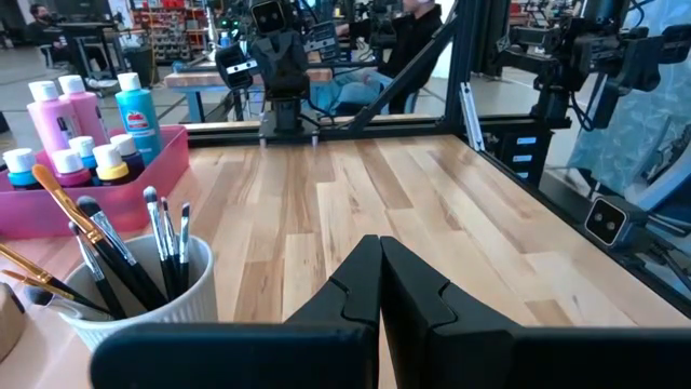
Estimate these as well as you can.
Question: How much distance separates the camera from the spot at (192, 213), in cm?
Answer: 48.9

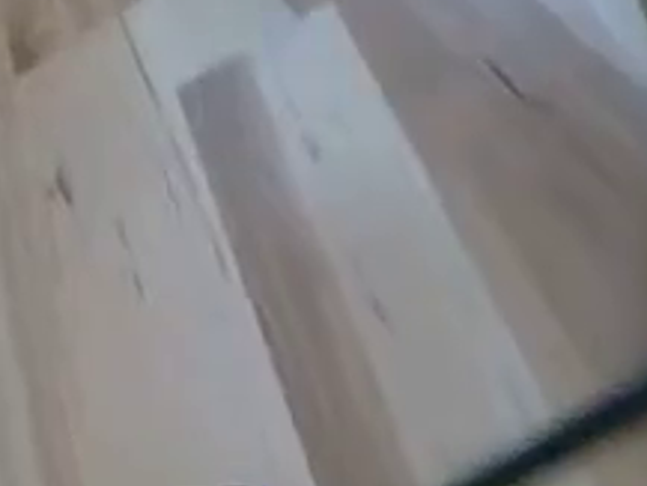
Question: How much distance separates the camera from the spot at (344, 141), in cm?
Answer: 22.5

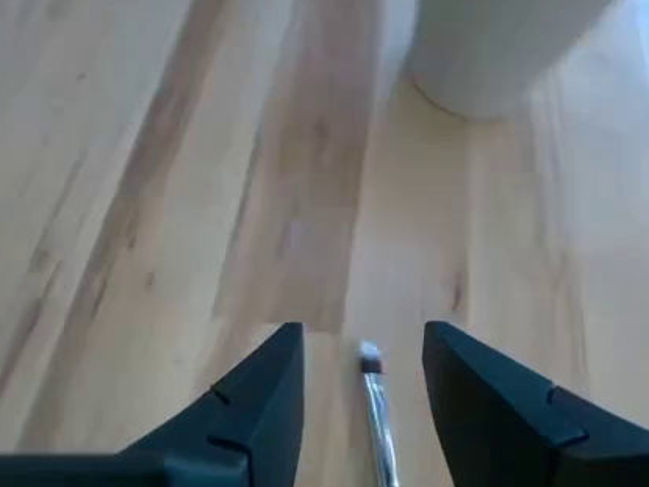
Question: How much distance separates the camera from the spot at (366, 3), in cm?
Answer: 25.2

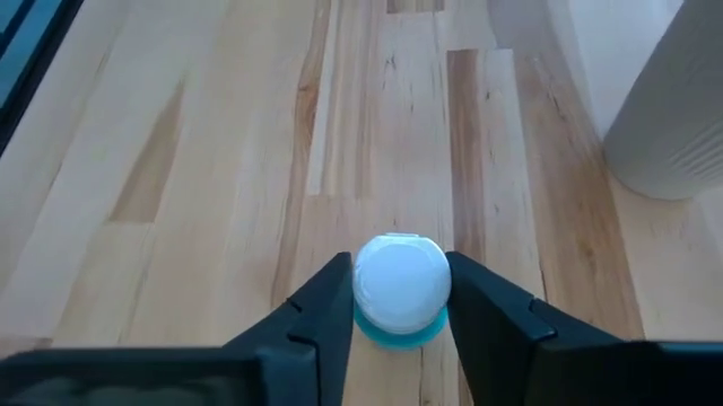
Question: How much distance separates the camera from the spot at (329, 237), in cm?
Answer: 21.0

